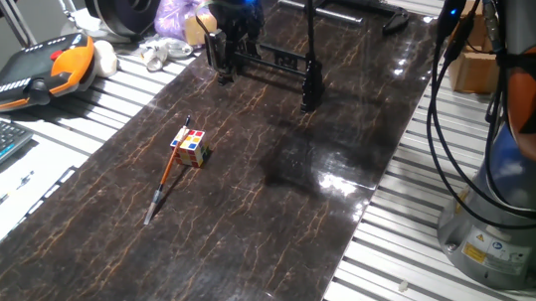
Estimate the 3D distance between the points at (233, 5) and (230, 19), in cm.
2.4
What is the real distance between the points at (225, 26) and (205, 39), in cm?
3.8
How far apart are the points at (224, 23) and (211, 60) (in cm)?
6.5
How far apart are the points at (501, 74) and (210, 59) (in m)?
0.449
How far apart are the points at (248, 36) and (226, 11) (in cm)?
12.4
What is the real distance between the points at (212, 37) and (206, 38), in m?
0.012
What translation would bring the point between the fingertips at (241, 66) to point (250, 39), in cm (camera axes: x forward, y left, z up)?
0.4, -1.6, 5.0
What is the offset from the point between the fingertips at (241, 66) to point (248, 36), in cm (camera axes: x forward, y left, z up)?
0.1, -1.3, 5.5
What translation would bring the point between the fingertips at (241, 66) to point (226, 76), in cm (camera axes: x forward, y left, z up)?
-4.6, 2.0, -2.8
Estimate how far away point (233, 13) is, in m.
0.715
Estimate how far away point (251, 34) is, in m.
0.829
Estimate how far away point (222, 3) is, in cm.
70.1
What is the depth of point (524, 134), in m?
0.502
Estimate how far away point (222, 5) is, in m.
0.704
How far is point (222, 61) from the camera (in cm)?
74.9
